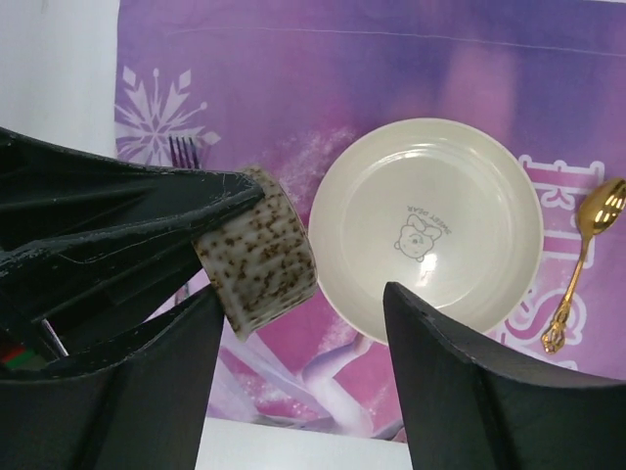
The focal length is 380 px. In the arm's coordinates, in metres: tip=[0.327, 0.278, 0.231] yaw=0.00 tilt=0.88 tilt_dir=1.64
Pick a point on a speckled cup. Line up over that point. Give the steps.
Speckled cup: pixel (257, 259)
Spot straight below the gripper: (303, 290)
Gap right in the image ≈ -0.015 m
Gap up in the image ≈ 0.013 m
Image right, in the arm's axes = (cos(yaw), sin(yaw)) = (cos(0.00), sin(0.00)) = (1.000, 0.000)
Image up, in the arm's axes = (-sin(yaw), cos(yaw)) = (0.000, 1.000)
Move = gap right × image right + gap up × image up = -0.015 × (1.000, 0.000) + 0.013 × (0.000, 1.000) = (-0.015, 0.013) m
Target = tip + move = (0.327, 0.278) + (-0.015, 0.013) = (0.312, 0.291) m
Length of the move = √((-0.015)² + 0.013²) = 0.01985 m
Lined up before moving (within 0.02 m)? 0.01985 < 0.02, so yes
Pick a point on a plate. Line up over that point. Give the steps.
Plate: pixel (426, 206)
Spot straight below the gripper: (303, 290)
Gap right in the image ≈ 0.092 m
Gap up in the image ≈ 0.052 m
Image right, in the arm's axes = (cos(yaw), sin(yaw)) = (cos(0.00), sin(0.00)) = (1.000, 0.000)
Image up, in the arm's axes = (-sin(yaw), cos(yaw)) = (0.000, 1.000)
Move = gap right × image right + gap up × image up = 0.092 × (1.000, 0.000) + 0.052 × (0.000, 1.000) = (0.092, 0.052) m
Target = tip + move = (0.327, 0.278) + (0.092, 0.052) = (0.419, 0.330) m
Length of the move = √(0.092² + 0.052²) = 0.106 m
Lined up before moving (within 0.02 m)? 0.106 ≥ 0.02, so no
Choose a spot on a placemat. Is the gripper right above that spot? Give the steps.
Placemat: pixel (275, 83)
Spot straight below the gripper: (303, 290)
Gap right in the image ≈ -0.046 m
Gap up in the image ≈ 0.164 m
Image right, in the arm's axes = (cos(yaw), sin(yaw)) = (cos(0.00), sin(0.00)) = (1.000, 0.000)
Image up, in the arm's axes = (-sin(yaw), cos(yaw)) = (0.000, 1.000)
Move = gap right × image right + gap up × image up = -0.046 × (1.000, 0.000) + 0.164 × (0.000, 1.000) = (-0.046, 0.164) m
Target = tip + move = (0.327, 0.278) + (-0.046, 0.164) = (0.281, 0.442) m
Length of the move = √((-0.046)² + 0.164²) = 0.170 m
Lined up (within 0.02 m)? 0.170 ≥ 0.02, so no
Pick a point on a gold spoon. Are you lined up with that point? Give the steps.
Gold spoon: pixel (601, 208)
Spot straight below the gripper: (303, 290)
Gap right in the image ≈ 0.238 m
Gap up in the image ≈ 0.051 m
Image right, in the arm's axes = (cos(yaw), sin(yaw)) = (cos(0.00), sin(0.00)) = (1.000, 0.000)
Image up, in the arm's axes = (-sin(yaw), cos(yaw)) = (0.000, 1.000)
Move = gap right × image right + gap up × image up = 0.238 × (1.000, 0.000) + 0.051 × (0.000, 1.000) = (0.238, 0.051) m
Target = tip + move = (0.327, 0.278) + (0.238, 0.051) = (0.565, 0.329) m
Length of the move = √(0.238² + 0.051²) = 0.243 m
Lined up (within 0.02 m)? 0.243 ≥ 0.02, so no
